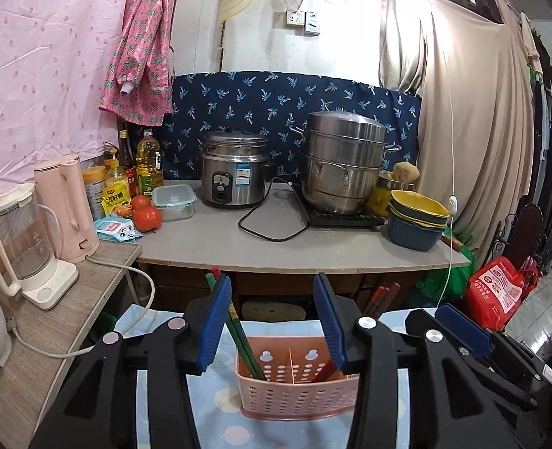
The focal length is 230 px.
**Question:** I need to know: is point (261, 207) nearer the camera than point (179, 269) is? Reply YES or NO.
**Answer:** NO

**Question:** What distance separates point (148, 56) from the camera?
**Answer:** It's about 0.635 m away.

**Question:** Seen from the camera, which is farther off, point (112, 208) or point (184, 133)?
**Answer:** Farther: point (184, 133)

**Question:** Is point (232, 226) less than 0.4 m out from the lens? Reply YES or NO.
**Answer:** NO

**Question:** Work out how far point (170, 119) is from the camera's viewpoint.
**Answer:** Around 0.919 m.

